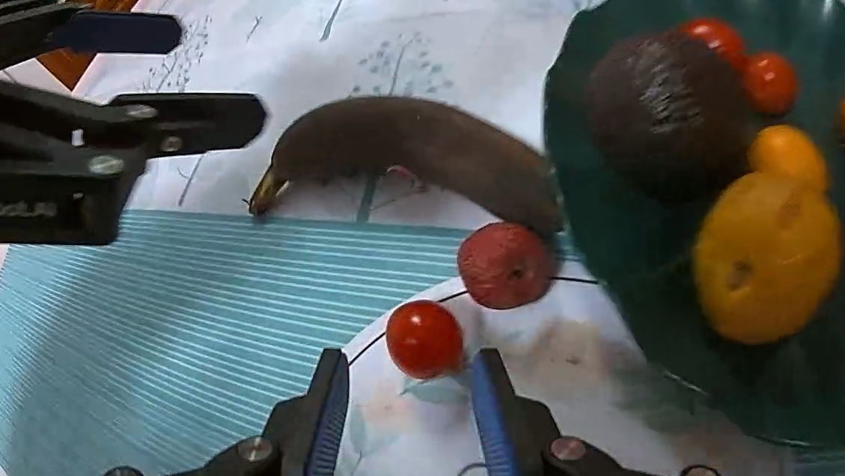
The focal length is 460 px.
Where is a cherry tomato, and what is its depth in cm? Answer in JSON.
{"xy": [426, 343], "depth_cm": 15.0}
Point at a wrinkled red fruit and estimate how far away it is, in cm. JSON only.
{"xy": [504, 265], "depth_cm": 14.8}
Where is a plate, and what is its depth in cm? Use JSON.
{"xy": [758, 384], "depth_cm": 11.1}
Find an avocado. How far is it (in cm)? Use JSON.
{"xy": [667, 106], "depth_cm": 12.4}
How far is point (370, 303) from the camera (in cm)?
18.7
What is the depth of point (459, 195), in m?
0.178
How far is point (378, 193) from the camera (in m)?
0.210
